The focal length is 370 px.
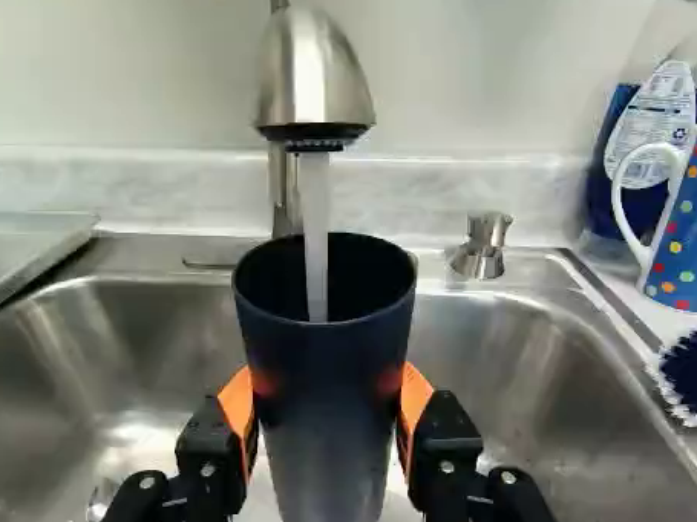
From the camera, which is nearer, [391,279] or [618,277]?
[391,279]

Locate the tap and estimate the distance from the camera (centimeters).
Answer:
(317, 74), 14.9 centimeters

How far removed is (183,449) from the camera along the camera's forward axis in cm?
11.0

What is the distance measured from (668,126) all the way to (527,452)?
322 mm

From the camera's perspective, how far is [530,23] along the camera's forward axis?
40.2cm

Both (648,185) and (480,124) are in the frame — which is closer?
(648,185)

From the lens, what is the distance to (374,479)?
0.161 meters

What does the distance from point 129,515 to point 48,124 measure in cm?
53.1

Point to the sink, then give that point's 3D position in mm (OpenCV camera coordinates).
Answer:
(562, 469), at (185, 180, 301)

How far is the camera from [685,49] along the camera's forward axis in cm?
37.0

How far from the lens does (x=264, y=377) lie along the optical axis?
0.134 m

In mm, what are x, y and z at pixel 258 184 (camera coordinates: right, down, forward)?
(-111, -89, 455)

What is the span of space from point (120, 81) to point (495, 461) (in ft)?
1.957

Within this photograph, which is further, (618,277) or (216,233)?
(216,233)

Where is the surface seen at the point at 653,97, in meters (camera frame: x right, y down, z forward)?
(0.269, -0.142, 0.361)

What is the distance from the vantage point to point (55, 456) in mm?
335

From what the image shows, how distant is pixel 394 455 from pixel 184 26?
20.48 inches

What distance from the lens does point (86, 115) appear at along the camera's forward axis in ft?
1.472

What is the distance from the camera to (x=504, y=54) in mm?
415
